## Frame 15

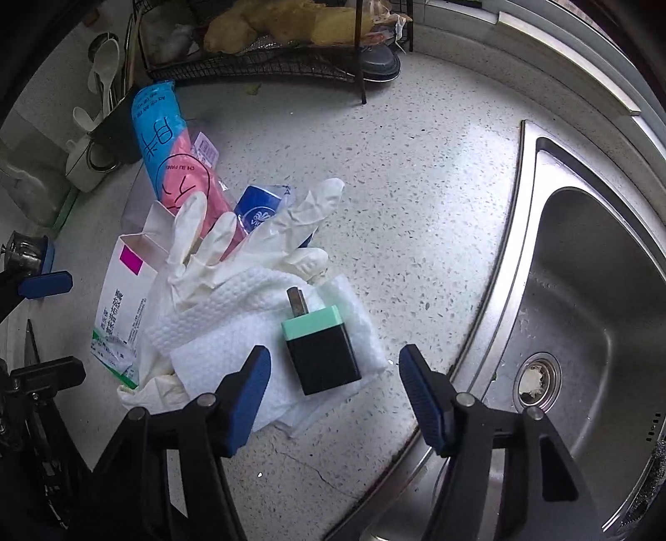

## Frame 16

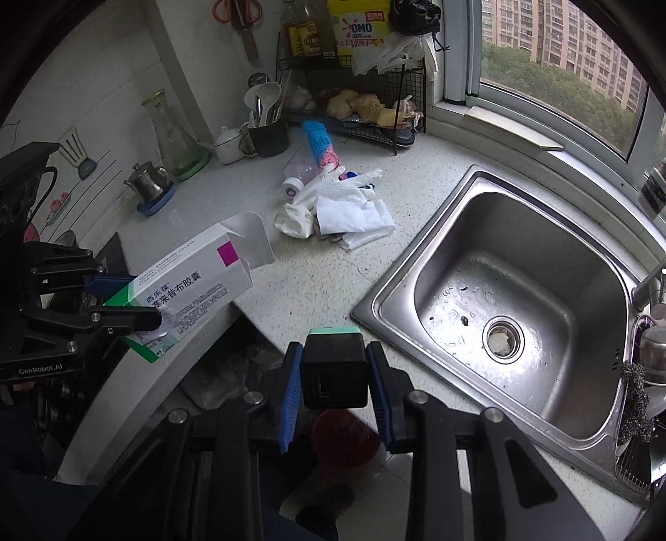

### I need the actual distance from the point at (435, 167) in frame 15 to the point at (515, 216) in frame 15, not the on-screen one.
They're about 7.3 centimeters apart.

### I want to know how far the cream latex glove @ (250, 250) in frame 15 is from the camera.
I'd estimate 12.7 centimeters.

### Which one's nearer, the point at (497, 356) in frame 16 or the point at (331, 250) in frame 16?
The point at (331, 250) in frame 16 is nearer the lens.

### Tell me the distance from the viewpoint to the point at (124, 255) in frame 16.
It's 46.3 centimeters away.

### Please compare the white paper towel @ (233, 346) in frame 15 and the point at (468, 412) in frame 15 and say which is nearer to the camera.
The point at (468, 412) in frame 15 is nearer the lens.

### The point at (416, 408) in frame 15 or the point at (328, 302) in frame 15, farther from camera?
I'd go with the point at (328, 302) in frame 15.

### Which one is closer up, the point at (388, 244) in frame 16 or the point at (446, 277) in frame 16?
The point at (388, 244) in frame 16 sits closer.

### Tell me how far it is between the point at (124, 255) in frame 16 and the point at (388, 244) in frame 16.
That's roughly 60.5 centimeters.

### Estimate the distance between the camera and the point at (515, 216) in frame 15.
Its depth is about 15.0 centimeters.

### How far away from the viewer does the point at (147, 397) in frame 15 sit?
10.3 centimeters or so.

